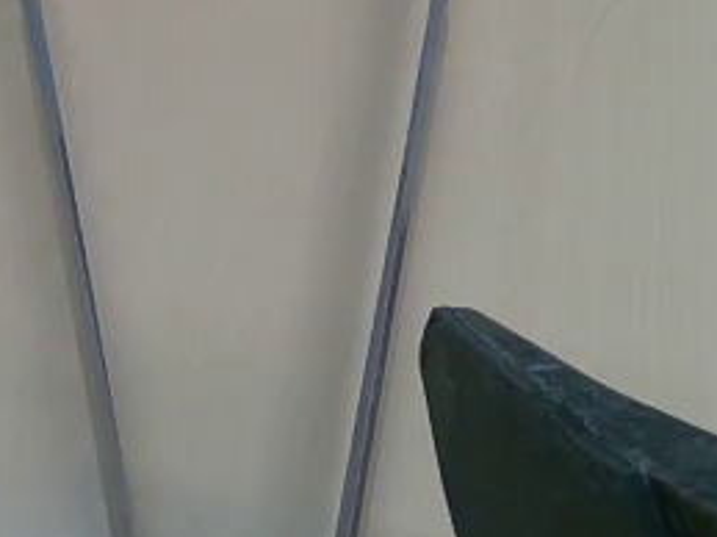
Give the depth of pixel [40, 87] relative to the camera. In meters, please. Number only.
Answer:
0.265
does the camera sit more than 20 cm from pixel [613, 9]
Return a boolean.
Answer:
True
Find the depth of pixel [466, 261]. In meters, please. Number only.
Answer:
0.252
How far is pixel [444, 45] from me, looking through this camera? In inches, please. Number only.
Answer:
11.2
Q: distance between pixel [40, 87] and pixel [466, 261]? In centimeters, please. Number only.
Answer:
11.4
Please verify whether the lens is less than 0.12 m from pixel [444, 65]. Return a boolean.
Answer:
False
